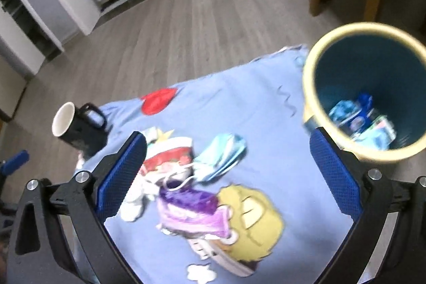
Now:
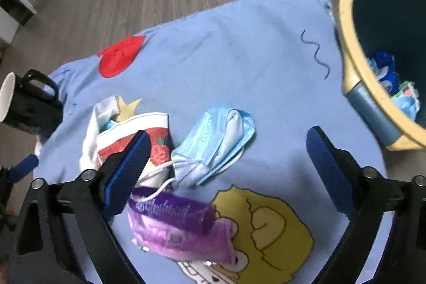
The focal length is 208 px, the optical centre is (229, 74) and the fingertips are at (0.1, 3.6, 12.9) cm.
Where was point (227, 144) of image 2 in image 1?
[227, 154]
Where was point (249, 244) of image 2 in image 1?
[240, 224]
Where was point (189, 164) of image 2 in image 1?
[203, 167]
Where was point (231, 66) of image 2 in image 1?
[233, 109]
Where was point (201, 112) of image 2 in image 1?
[213, 137]
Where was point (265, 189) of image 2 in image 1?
[251, 184]
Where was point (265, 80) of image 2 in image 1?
[254, 118]
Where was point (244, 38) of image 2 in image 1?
[242, 91]
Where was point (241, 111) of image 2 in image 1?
[237, 135]
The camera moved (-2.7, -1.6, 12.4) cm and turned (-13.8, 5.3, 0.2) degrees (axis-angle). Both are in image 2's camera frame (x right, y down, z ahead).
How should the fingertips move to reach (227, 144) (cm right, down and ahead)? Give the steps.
Same point in image 1: (227, 154)
Lens distortion: small
Corrected for the turn = (227, 154) rotated by (13.8, -5.3, -0.2) degrees = (208, 101)
Disparity in y = 101 - 144 = -43 px
Pixels from centre = 101 - 74 = 27 px
Depth = (focal length × move down - pixels from centre × move ahead) / disparity = (208 × (-1.6) - 27 × 12.4) / (-43) = (-332.8 - 334.8) / (-43) = -667.6 / (-43) = 15.5 cm
Right of the camera ≈ -0.1 cm
Down from the camera ≈ 5.4 cm
Offset = (right, down, depth) - fingertips = (-0.1, 5.4, 15.5) - (0.1, 3.6, 12.9) = (-0.2, 1.8, 2.6) cm
Between the fingers? no
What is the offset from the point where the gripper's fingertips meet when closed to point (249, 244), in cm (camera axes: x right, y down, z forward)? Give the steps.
Same point in image 1: (240, 224)
Lens distortion: too large to triangulate
Depth ≈ 14.5 cm
Right of the camera ≈ 1.9 cm
Down from the camera ≈ 15.8 cm
Offset = (right, down, depth) - fingertips = (1.9, 15.8, 14.5) - (0.1, 3.6, 12.9) = (1.8, 12.2, 1.6) cm
Between the fingers? no
